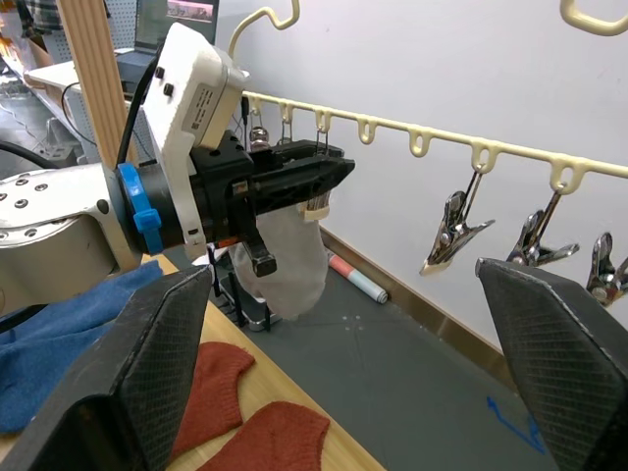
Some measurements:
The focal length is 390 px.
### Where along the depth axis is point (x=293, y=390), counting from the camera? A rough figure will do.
I'd say 35 cm.

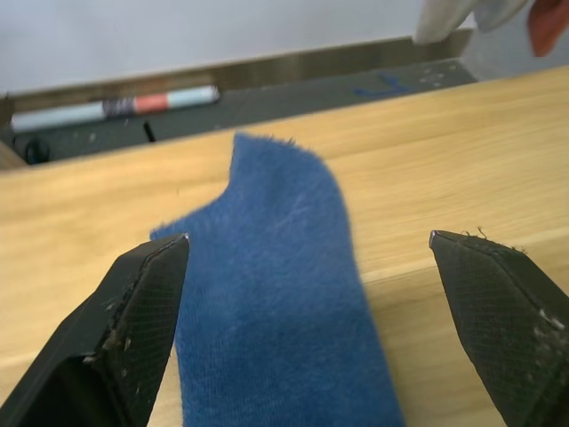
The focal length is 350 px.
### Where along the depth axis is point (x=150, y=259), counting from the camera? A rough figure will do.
I'd say 8 cm.

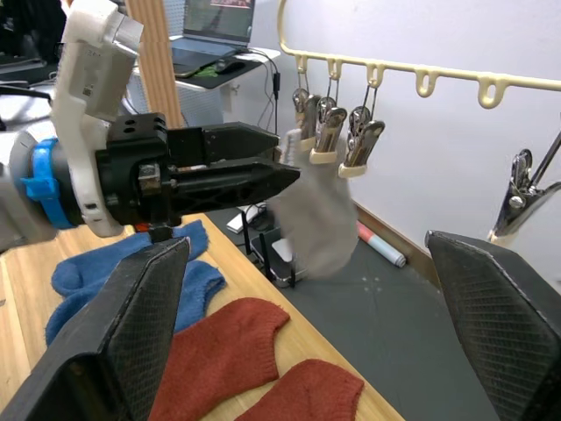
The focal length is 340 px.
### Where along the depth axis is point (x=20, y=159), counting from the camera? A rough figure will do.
I'd say 17 cm.

